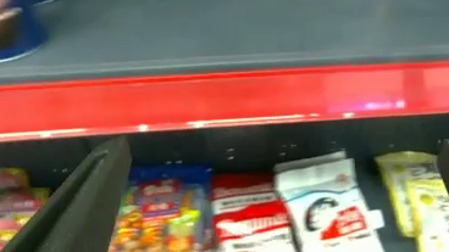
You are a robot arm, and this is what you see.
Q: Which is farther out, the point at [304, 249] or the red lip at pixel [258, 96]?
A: the point at [304, 249]
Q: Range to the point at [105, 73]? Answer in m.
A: approximately 0.307 meters
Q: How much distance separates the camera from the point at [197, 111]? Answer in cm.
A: approximately 30.7 centimeters
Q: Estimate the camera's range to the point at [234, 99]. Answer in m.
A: approximately 0.305 meters
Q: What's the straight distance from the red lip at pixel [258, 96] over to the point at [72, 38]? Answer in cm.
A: approximately 16.8 centimeters
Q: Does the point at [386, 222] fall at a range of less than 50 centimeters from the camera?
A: no
